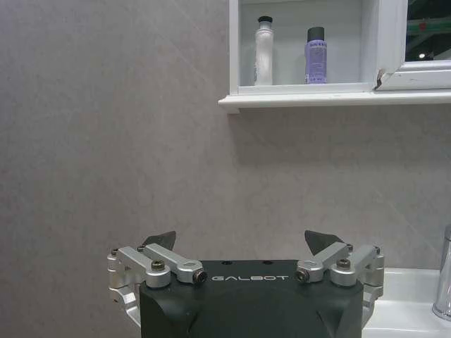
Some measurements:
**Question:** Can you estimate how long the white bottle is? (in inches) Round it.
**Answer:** 6 in

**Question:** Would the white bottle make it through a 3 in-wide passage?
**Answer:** yes

